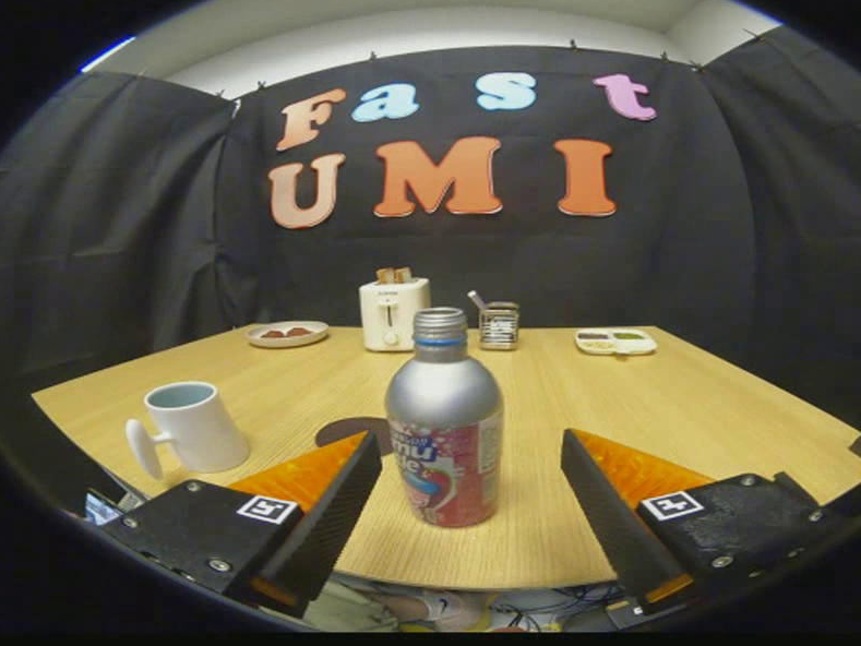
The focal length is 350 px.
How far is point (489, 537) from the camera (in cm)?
18.9
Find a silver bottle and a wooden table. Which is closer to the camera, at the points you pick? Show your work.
Silver bottle: pixel (444, 419), depth ≈ 18.0 cm
Wooden table: pixel (680, 408), depth ≈ 36.0 cm
Depths: 18.0 < 36.0
Closer to the camera: silver bottle
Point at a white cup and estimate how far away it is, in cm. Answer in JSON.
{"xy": [191, 428], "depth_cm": 21.6}
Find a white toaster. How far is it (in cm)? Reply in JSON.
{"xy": [393, 312], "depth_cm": 70.2}
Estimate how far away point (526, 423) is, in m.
0.375
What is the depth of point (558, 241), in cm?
91.0
